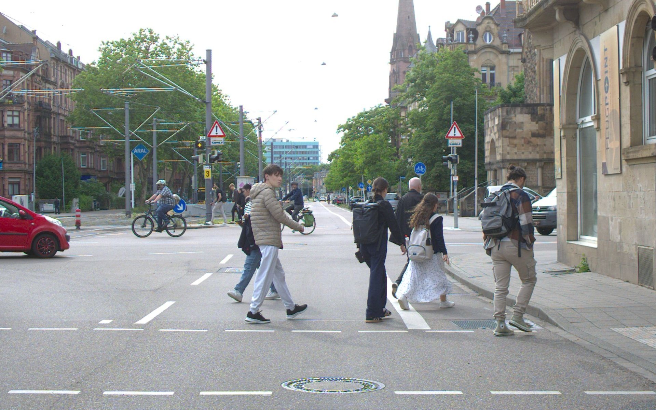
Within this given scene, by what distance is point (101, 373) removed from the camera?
31.0 feet

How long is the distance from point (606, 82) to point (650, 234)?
327cm

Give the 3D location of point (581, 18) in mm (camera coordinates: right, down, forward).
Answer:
(4359, -3081, 19955)

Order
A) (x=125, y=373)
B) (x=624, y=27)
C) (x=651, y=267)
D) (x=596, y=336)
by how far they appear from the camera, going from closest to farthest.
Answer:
(x=125, y=373), (x=596, y=336), (x=651, y=267), (x=624, y=27)

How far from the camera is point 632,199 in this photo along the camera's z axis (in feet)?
57.2

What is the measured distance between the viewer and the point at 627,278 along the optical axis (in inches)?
697

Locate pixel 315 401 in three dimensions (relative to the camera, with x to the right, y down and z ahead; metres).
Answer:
(-0.07, 1.41, 8.27)

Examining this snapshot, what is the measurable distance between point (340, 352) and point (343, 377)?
1.60m

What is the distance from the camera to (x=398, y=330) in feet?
41.7

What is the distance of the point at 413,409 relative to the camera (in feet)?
26.1

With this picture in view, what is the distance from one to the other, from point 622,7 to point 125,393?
11.8 m

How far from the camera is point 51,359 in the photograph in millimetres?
10195

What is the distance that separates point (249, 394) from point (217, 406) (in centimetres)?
50

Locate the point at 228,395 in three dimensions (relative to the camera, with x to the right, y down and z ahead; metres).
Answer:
(-0.72, 1.42, 8.60)

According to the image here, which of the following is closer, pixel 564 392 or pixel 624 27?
pixel 564 392

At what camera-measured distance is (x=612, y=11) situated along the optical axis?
18126 millimetres

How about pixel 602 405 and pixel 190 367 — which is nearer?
pixel 602 405

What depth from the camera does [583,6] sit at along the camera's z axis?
19909mm

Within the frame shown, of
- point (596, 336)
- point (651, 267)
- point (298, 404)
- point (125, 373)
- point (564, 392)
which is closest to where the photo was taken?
point (298, 404)

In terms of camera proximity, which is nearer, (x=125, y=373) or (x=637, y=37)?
(x=125, y=373)

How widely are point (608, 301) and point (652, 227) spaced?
1.98 meters

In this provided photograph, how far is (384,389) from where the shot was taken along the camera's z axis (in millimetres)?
8725

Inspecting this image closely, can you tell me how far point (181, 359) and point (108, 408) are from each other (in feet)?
7.85
